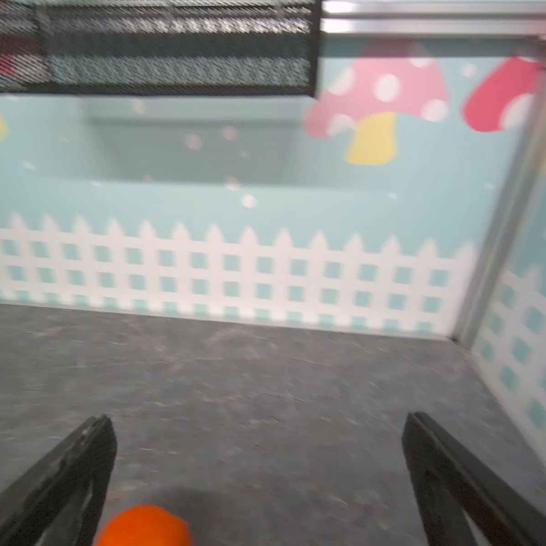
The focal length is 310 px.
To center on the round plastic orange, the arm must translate left.
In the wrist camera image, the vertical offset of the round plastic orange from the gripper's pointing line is 18cm down.
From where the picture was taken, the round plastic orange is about 22cm away.
